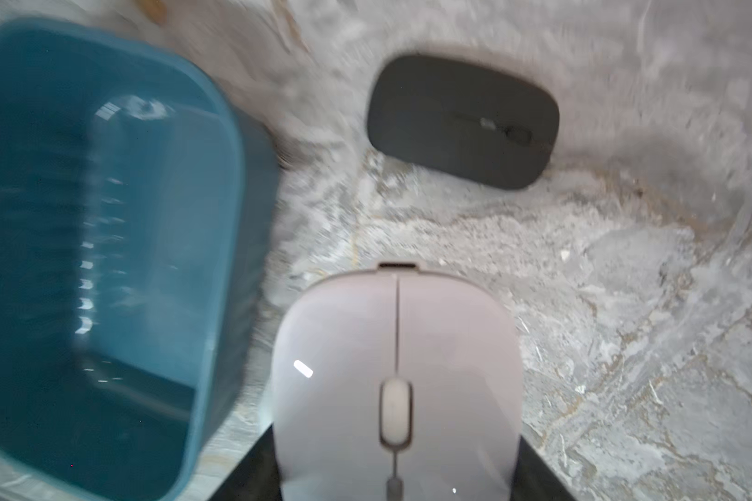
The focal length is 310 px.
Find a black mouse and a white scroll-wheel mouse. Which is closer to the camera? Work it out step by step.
Black mouse: pixel (462, 119), depth: about 17.4 cm
White scroll-wheel mouse: pixel (397, 361), depth: about 6.5 cm
Depths: 6.5 < 17.4
Closer to the camera: white scroll-wheel mouse
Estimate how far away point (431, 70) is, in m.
0.174
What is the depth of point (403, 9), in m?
0.180
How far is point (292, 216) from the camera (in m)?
0.205
